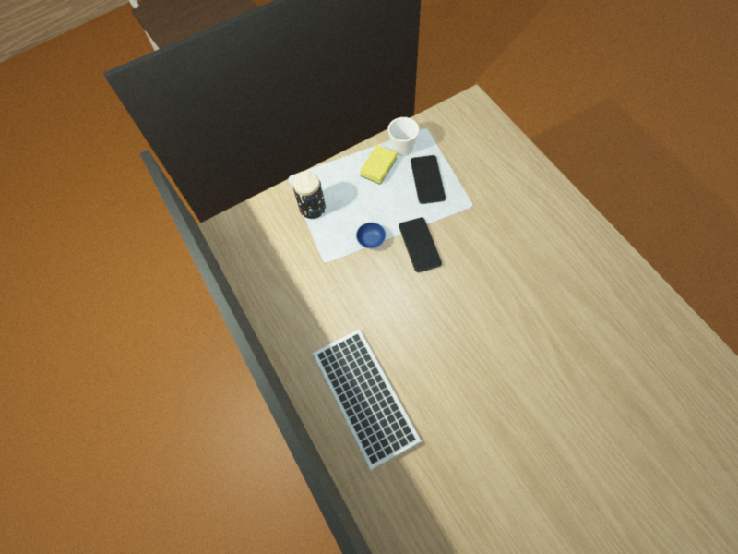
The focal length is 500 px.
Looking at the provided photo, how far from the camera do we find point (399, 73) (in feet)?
6.128

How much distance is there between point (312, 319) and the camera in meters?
1.267

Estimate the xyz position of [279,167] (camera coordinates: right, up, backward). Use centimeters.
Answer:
(-34.2, 42.0, -192.9)

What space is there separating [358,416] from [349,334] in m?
0.199

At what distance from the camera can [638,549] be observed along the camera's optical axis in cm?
102.8

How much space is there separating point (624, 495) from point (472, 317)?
0.499 m

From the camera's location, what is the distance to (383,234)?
4.402 ft

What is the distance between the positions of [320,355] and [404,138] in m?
0.696

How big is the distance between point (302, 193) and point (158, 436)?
1138mm

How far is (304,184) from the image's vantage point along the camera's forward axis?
128.4 centimetres

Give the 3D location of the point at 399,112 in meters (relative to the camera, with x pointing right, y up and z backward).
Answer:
(0.126, 0.673, -2.052)

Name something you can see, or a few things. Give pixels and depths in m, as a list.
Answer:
- cup [403, 132]: 1.467 m
- sponge [378, 164]: 1.422 m
- jar [309, 195]: 1.288 m
- phone [427, 179]: 1.421 m

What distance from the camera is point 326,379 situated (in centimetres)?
118.7

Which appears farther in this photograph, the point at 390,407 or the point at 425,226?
the point at 425,226

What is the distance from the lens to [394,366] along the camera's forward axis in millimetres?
1209

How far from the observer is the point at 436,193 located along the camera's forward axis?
140.0cm

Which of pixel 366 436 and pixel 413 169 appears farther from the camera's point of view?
pixel 413 169

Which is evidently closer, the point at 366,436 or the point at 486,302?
the point at 366,436
